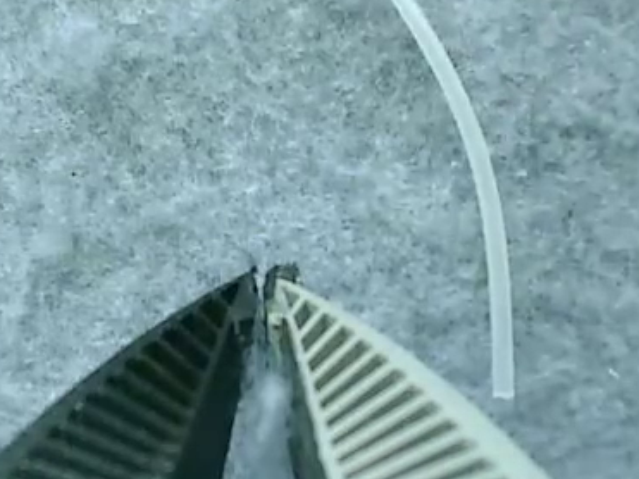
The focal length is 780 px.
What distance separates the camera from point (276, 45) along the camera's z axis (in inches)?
5.39

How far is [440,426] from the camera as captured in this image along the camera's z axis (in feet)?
0.31

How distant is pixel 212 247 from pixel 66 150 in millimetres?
34

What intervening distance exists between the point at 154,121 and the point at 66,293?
0.117 ft

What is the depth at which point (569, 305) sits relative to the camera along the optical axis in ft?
0.43

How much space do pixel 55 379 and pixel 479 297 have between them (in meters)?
0.08

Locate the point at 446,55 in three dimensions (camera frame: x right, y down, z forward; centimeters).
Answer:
(2.2, -3.2, 13.3)

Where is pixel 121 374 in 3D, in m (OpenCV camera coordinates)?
(-0.026, 0.018, 0.104)

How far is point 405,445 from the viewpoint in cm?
9.2

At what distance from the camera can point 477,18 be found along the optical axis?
0.13 m

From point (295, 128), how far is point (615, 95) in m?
0.05

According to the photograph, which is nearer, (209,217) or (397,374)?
(397,374)

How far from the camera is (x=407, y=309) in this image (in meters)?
0.14

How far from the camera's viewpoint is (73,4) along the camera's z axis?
142 mm

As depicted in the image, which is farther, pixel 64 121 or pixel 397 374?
pixel 64 121

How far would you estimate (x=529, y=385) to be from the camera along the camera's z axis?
133mm

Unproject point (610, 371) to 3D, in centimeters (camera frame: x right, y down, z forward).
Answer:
(4.7, 2.1, 13.1)

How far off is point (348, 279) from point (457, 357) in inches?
0.87

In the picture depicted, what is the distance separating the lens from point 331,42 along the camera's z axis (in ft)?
0.45

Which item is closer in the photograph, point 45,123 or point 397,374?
point 397,374
